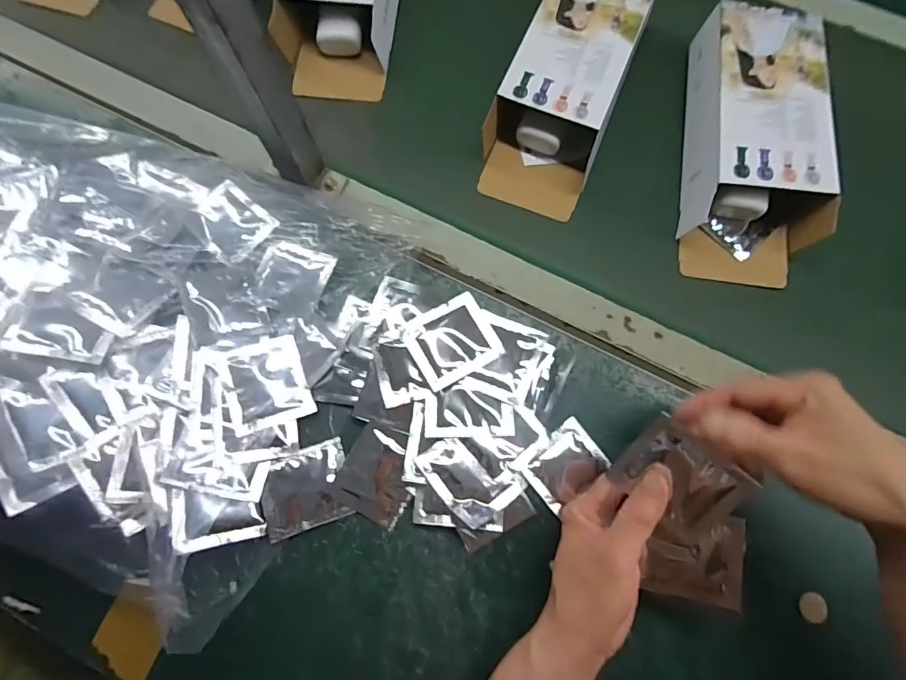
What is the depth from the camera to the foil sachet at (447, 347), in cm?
38.4
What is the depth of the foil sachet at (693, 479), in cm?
31.1
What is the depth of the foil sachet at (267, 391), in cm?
38.5
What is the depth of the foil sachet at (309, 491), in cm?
37.2
